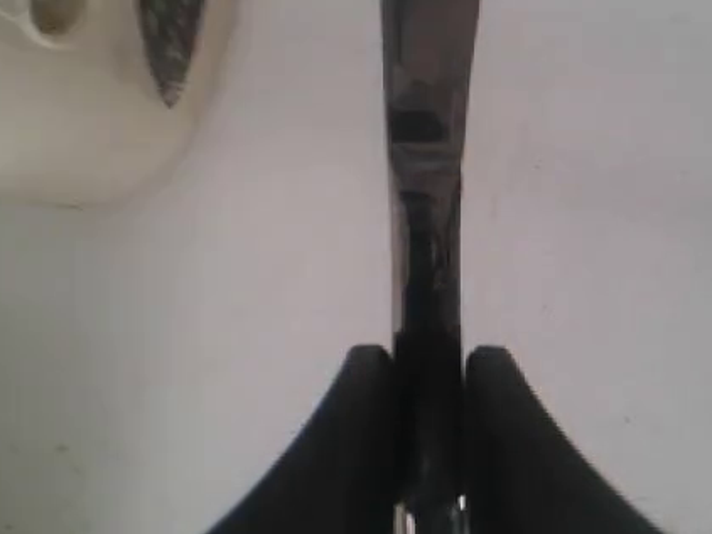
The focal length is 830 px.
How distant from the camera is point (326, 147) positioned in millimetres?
292

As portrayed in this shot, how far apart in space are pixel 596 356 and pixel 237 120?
0.15m

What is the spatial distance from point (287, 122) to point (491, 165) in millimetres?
76

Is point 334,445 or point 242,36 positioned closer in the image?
point 334,445

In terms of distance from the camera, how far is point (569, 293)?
0.26 m

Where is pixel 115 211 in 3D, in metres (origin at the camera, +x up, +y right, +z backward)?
(0.021, -0.087, -0.310)

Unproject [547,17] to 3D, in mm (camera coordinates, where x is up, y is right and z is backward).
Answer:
(84, 65, -271)

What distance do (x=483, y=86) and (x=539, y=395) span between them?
0.10 metres

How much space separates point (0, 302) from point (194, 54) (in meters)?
0.12

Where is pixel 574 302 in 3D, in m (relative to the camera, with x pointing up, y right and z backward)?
(-0.011, 0.070, -0.263)

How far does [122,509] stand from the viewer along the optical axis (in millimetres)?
302

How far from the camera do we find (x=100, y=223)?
31.1 centimetres

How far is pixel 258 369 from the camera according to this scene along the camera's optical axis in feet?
0.96

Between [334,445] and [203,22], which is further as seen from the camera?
[203,22]

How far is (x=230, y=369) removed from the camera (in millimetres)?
296

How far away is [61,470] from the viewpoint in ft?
1.01

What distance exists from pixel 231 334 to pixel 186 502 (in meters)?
0.06

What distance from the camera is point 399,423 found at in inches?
4.40

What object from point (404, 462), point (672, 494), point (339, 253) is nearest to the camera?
point (404, 462)

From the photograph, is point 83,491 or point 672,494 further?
point 83,491

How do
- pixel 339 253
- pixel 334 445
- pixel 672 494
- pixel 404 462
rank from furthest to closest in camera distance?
1. pixel 339 253
2. pixel 672 494
3. pixel 404 462
4. pixel 334 445

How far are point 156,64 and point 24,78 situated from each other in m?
0.06

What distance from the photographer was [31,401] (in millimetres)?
313
